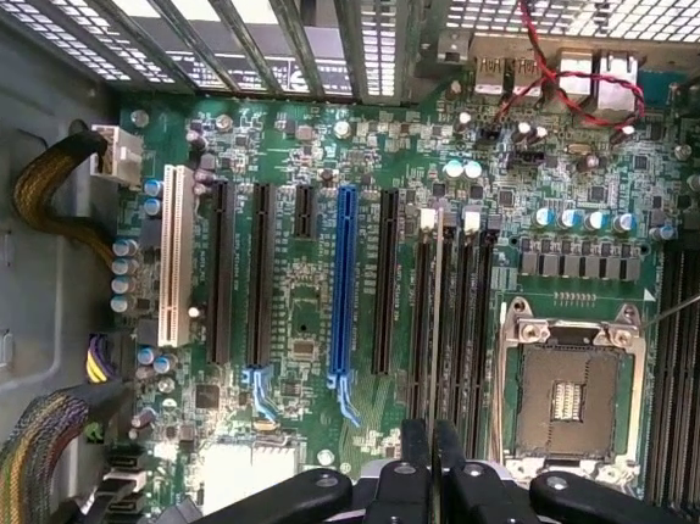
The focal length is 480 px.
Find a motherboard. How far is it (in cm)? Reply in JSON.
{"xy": [337, 271], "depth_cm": 22.9}
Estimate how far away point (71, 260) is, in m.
0.214
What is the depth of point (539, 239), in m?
0.238
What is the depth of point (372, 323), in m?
0.239
